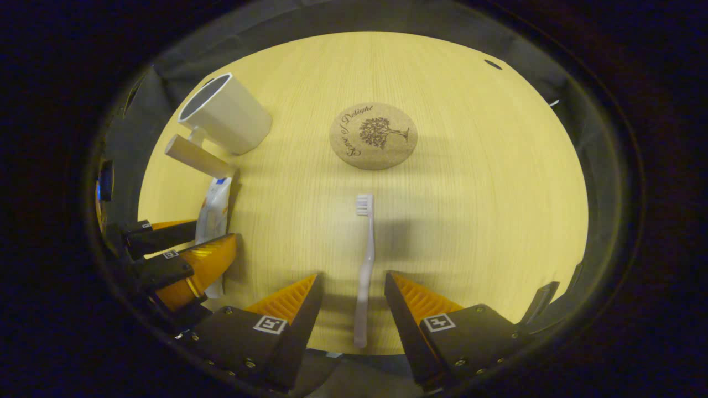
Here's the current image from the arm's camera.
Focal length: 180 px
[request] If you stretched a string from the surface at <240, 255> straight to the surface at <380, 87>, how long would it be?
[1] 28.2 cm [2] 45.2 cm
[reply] [1]
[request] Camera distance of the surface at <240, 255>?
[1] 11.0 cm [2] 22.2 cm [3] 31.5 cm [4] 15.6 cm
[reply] [4]
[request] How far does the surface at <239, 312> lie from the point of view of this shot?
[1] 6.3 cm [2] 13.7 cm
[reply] [1]
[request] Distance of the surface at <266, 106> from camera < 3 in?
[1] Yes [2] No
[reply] [2]
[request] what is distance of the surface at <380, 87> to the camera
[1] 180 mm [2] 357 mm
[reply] [1]
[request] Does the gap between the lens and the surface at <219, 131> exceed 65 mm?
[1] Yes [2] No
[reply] [1]
